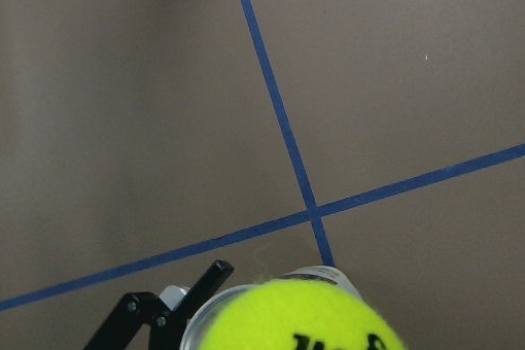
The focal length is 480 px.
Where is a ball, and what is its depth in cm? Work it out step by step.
Location: (290, 321)
Opposite edges: (214, 321), (385, 321)
Span in pixels = 385 - 214 = 171 px
Physical span ≈ 4.9 cm
Distance from the camera = focal length * physical span / span in pixels = 480 * 4.9 / 171 = 13.8 cm
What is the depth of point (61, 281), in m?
0.49
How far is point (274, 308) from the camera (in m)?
0.14
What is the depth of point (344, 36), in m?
0.47
